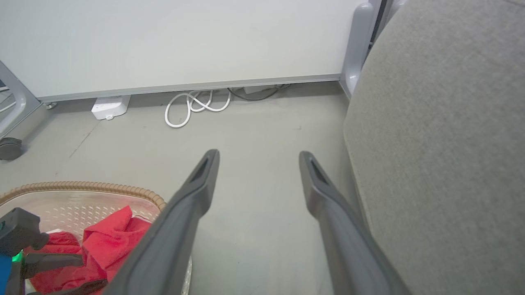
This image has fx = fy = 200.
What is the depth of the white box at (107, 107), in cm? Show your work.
Actual size ≈ 10.6 cm
Endpoints: (91, 109), (127, 106)
Size in pixels = √((127 − 91)² + (109 − 106)²) = 36 px
Depth = focal length × actual size ÷ size in pixels = 200 × 10.6 ÷ 36 = 58.9 cm
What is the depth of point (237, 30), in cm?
45.3
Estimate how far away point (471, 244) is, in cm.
10.3
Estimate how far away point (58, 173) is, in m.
0.482
